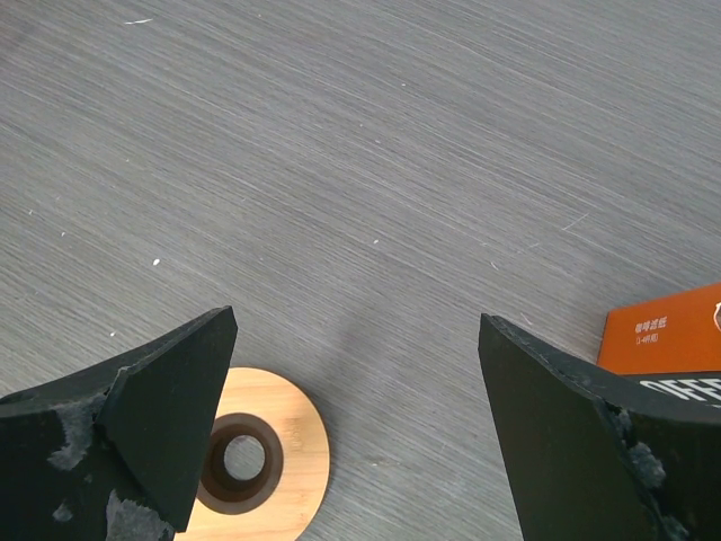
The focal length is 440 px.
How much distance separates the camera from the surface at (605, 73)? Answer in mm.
407

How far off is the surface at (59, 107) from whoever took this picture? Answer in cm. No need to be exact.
38

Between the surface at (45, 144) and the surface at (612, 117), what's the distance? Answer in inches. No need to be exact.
20

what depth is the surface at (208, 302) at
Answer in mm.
336

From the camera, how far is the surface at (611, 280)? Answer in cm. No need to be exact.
35

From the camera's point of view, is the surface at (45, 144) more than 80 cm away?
No.

